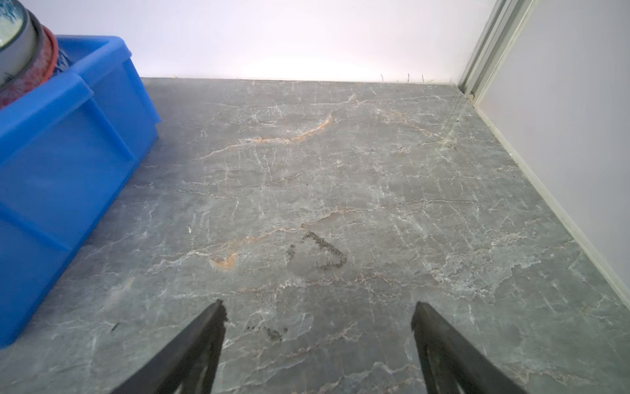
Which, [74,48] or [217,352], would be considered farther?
[74,48]

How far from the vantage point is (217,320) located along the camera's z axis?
89 mm

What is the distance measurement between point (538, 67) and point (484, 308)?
28.8 centimetres

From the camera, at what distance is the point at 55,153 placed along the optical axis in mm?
158

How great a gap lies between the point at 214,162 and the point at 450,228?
0.833 ft

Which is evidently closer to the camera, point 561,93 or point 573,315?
point 573,315

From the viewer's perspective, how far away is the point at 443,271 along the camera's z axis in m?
0.180

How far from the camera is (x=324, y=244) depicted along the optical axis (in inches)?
7.59

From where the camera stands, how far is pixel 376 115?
1.038 feet

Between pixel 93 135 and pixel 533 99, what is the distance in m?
0.461

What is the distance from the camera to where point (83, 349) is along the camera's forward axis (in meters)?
0.144

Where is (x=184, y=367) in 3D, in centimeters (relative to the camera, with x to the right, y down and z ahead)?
(-4.2, 5.1, 6.8)

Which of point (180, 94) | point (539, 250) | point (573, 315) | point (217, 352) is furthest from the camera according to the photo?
point (180, 94)

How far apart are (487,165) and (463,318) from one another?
0.582ft

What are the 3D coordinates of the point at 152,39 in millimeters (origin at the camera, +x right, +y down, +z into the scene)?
(-284, -239, 377)

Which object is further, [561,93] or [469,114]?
[469,114]

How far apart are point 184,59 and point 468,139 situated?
0.478 meters

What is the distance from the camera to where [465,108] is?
0.333 m

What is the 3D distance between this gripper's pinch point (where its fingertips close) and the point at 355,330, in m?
0.076

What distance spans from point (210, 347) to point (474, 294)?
18.2 cm

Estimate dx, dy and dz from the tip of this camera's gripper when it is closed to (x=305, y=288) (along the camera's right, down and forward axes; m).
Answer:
(-0.009, 0.020, 0.075)

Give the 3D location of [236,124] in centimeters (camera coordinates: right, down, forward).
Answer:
(-11.1, -8.3, 29.8)

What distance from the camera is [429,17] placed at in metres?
0.352

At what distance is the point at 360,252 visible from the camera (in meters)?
0.188

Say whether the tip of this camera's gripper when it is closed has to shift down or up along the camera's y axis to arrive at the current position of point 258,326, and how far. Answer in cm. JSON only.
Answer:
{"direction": "down", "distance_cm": 3.8}

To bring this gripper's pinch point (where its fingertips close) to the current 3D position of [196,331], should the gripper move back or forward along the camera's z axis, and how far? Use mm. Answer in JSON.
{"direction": "back", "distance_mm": 20}

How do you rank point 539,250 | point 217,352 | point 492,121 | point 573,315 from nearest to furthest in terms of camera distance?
point 217,352, point 573,315, point 539,250, point 492,121
